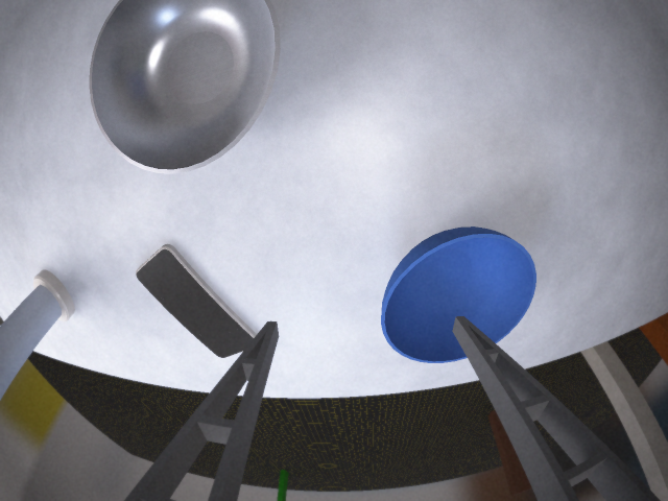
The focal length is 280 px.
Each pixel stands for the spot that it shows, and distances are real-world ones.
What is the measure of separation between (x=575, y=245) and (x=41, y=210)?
2.120 ft

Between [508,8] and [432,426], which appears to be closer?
[508,8]

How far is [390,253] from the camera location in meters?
0.243

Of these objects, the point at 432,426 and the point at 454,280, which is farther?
the point at 432,426

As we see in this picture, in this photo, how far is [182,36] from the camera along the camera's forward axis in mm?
147

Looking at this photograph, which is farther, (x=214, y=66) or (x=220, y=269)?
(x=220, y=269)

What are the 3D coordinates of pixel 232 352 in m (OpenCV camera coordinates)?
(-0.121, 0.121, 0.307)

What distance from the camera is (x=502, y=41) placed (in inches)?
5.77

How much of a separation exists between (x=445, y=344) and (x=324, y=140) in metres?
0.213

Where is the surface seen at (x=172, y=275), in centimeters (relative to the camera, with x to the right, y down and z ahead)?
(-16.1, 2.5, 25.1)

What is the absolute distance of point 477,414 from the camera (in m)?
1.776

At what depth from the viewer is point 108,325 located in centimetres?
31.5

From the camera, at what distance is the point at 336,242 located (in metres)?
0.239

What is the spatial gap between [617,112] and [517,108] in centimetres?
14.1

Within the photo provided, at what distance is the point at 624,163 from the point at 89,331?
77.0 centimetres

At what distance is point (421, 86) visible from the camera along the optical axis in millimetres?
173

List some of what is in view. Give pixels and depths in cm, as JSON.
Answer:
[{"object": "bowl", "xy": [454, 289], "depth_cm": 25.8}, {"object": "phone", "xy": [193, 303], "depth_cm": 26.9}]

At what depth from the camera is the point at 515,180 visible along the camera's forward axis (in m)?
0.204
